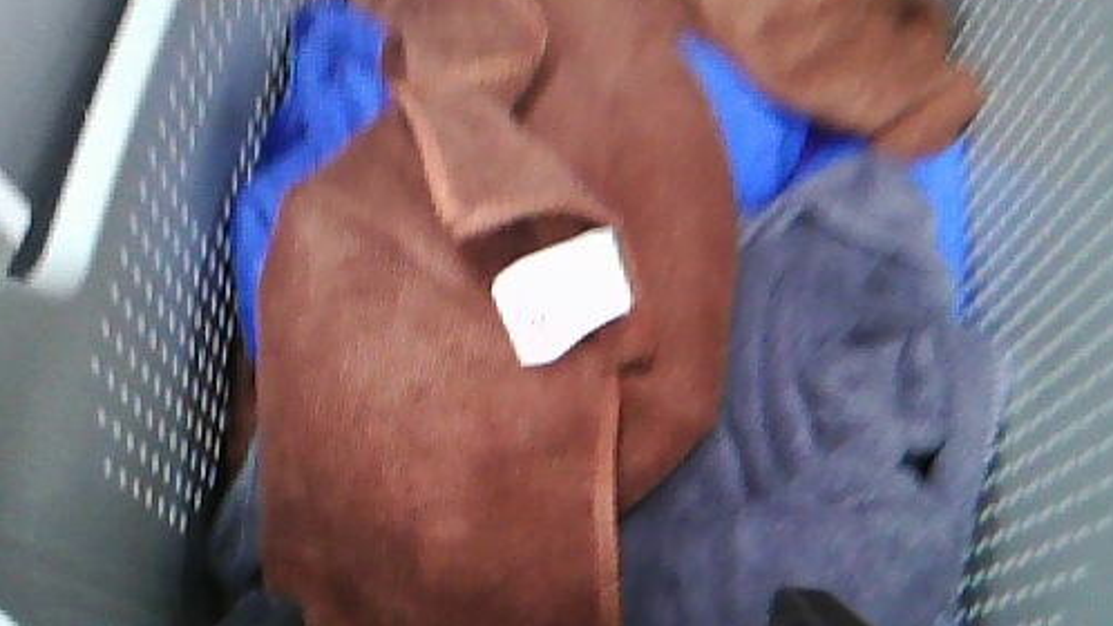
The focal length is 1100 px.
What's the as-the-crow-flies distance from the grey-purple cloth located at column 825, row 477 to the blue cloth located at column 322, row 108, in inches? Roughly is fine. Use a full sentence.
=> The real-world distance between the grey-purple cloth located at column 825, row 477 and the blue cloth located at column 322, row 108 is approximately 8 in.
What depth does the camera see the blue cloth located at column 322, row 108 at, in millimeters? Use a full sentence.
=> In camera coordinates, the blue cloth located at column 322, row 108 has a depth of 375 mm.
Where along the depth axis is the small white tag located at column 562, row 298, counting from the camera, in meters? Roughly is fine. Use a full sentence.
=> In this image, the depth of the small white tag located at column 562, row 298 is roughly 0.29 m.
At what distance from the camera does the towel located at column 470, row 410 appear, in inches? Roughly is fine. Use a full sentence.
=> The towel located at column 470, row 410 has a depth from the camera of 12 in.
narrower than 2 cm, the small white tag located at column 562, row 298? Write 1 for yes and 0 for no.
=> 0
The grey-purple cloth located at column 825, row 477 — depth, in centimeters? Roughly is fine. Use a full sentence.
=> The grey-purple cloth located at column 825, row 477 is at a depth of 32 cm.
